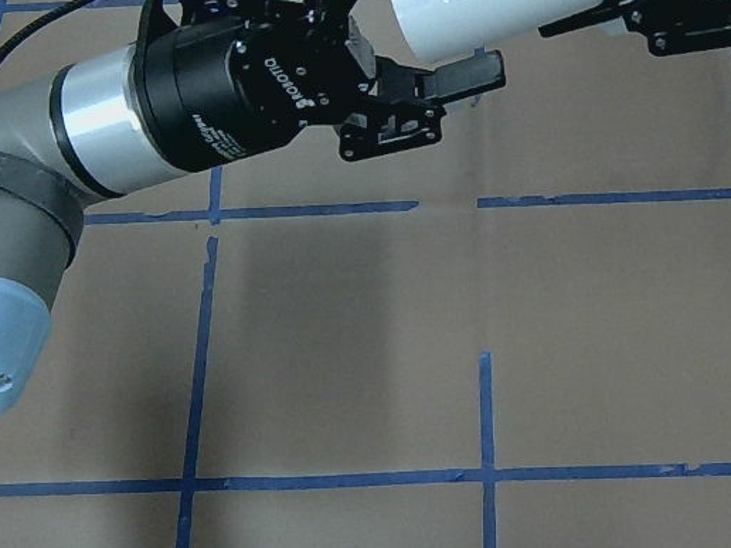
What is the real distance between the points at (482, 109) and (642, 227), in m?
0.18
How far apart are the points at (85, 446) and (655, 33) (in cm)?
60.2
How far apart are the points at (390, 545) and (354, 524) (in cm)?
3.2
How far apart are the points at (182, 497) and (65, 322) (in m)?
0.19
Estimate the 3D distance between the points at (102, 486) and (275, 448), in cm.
14.2
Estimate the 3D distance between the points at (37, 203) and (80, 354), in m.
0.38
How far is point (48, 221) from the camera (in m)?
0.50
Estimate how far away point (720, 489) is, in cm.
77.0
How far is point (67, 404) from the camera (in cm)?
82.8
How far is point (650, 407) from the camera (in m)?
0.80
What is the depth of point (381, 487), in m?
0.78
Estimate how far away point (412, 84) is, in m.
0.55
